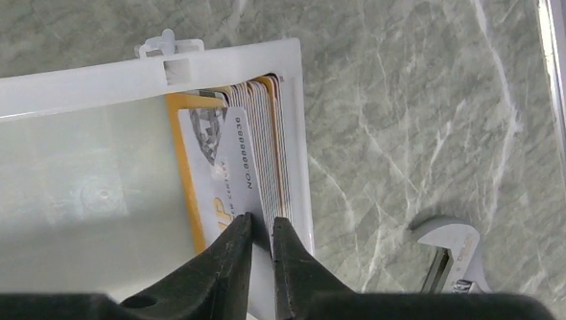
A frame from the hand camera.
point (418, 219)-point (50, 232) closer to camera: point (50, 232)
point-to-point distance point (192, 32)–point (418, 219): 17.4 cm
d(point (133, 171), point (507, 93)): 22.4 cm
point (507, 93) depth (from camera): 25.9 cm
range point (50, 232) to point (27, 171): 3.0 cm
